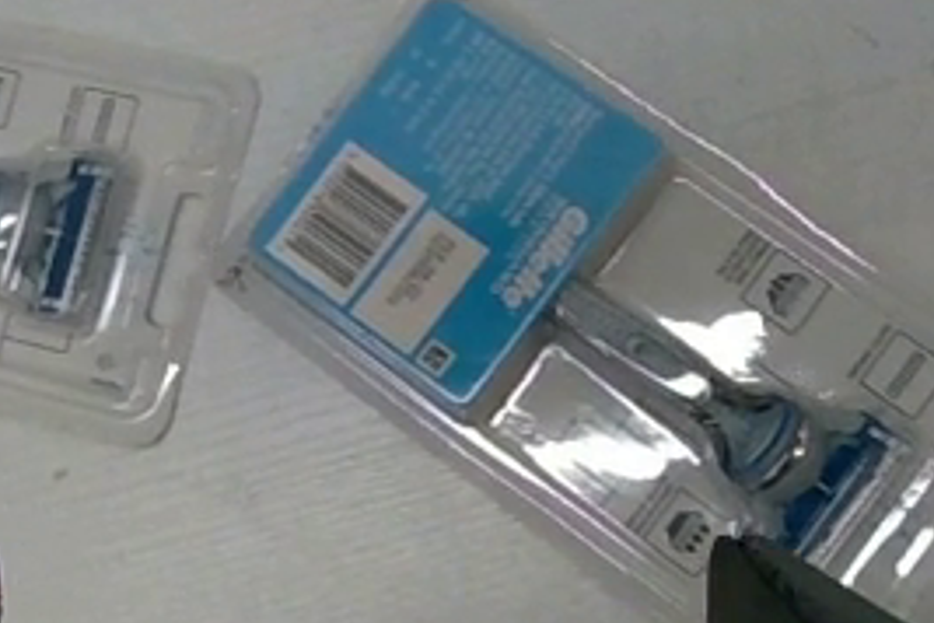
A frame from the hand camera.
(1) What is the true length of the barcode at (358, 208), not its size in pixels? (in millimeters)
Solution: 33
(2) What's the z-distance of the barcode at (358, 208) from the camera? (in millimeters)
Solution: 333
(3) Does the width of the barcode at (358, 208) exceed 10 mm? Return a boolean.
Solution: True
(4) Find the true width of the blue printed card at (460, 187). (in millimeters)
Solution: 68
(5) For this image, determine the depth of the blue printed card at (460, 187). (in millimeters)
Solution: 330
